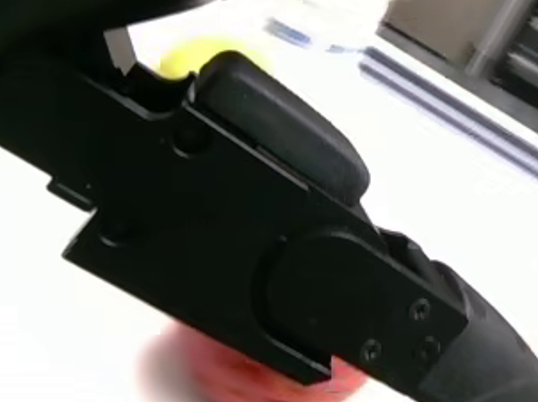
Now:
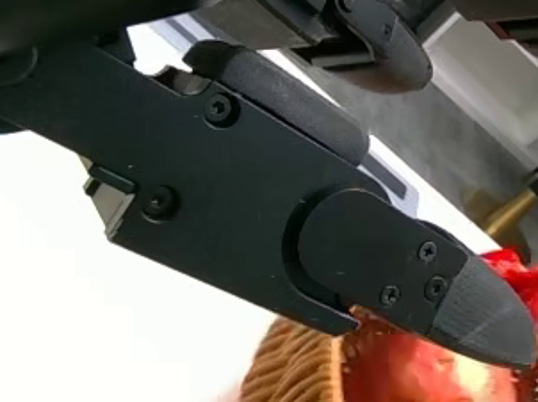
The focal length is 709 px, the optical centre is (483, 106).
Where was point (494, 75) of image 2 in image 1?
out of view
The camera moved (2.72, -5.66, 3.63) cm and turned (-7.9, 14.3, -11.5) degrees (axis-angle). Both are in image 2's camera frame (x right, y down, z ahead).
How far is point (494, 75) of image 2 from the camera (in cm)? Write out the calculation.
In image 1: out of view, so can't triangulate
Depth ≈ 400.6 cm
